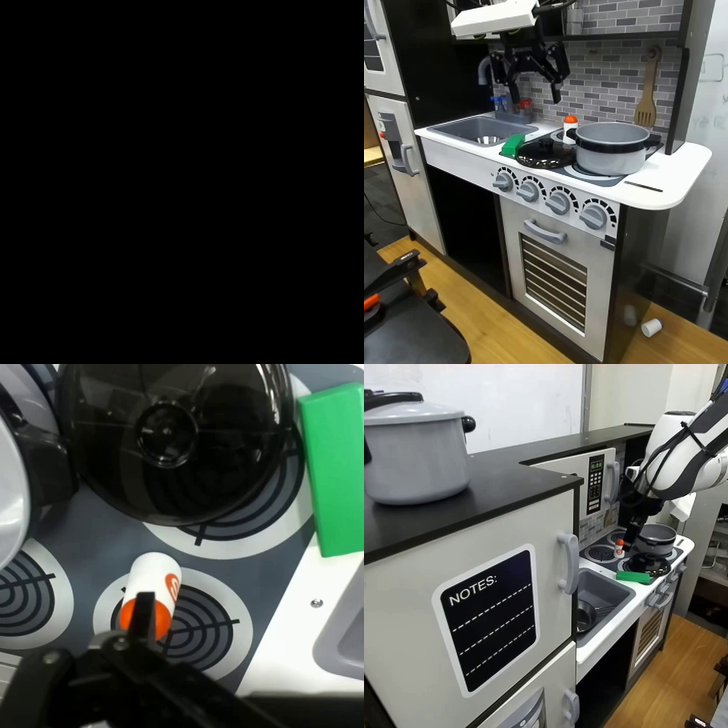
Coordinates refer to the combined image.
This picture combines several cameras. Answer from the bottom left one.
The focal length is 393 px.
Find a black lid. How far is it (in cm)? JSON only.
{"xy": [175, 488], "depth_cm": 22.0}
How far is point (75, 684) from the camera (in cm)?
10.8
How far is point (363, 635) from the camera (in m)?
0.283
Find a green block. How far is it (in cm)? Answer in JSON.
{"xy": [338, 476], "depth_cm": 20.4}
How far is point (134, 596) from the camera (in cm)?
22.6
